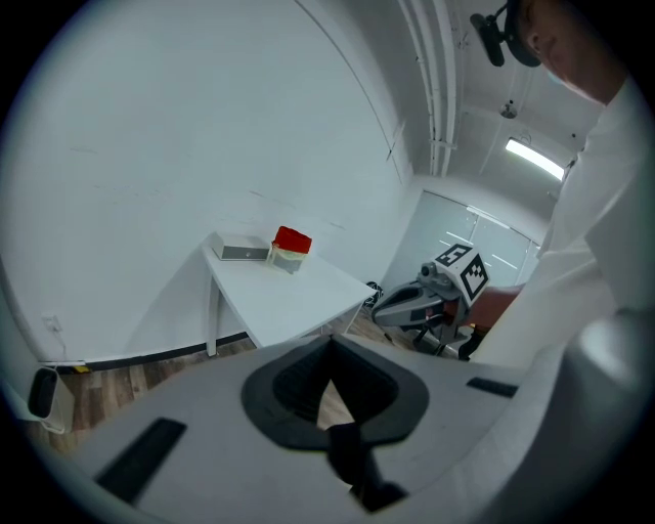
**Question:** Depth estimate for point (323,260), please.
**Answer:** Approx. 124.9 centimetres

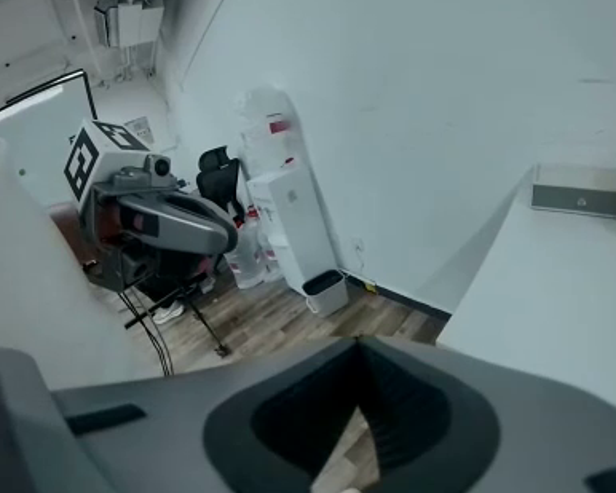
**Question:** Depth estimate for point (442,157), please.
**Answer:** Approx. 67.4 centimetres

